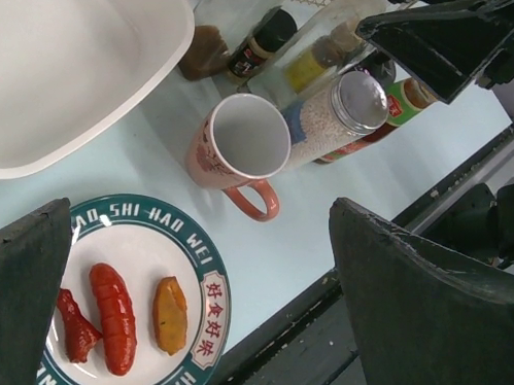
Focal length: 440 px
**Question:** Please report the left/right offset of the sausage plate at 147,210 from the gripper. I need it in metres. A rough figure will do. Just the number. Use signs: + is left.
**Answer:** 0.05

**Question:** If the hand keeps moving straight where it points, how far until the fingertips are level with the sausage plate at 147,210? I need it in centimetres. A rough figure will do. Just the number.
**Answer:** 15

